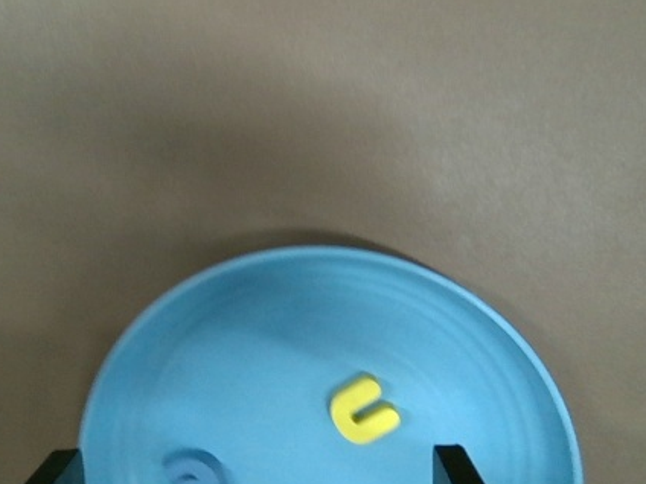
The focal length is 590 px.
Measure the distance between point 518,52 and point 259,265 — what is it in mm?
126

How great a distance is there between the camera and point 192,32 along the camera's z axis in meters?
0.23

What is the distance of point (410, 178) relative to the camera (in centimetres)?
23.4

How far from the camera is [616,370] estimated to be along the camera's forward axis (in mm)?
241

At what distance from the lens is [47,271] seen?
24.8cm

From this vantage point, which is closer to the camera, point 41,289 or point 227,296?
point 227,296

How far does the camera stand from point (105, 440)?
9.40 inches

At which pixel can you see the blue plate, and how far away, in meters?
[265,327], 0.239 meters

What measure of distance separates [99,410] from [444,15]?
0.20 metres

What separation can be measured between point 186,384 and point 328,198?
0.10m

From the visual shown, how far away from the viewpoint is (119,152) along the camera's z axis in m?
0.24

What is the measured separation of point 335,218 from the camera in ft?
0.78

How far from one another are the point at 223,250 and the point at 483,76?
0.12 m

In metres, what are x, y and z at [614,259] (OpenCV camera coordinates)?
(0.114, 0.007, 0.234)

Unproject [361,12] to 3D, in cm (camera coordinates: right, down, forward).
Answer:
(1.5, -8.8, 22.5)

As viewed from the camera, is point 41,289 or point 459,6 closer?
point 459,6

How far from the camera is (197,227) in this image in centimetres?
24.2

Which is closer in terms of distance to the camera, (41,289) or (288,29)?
(288,29)
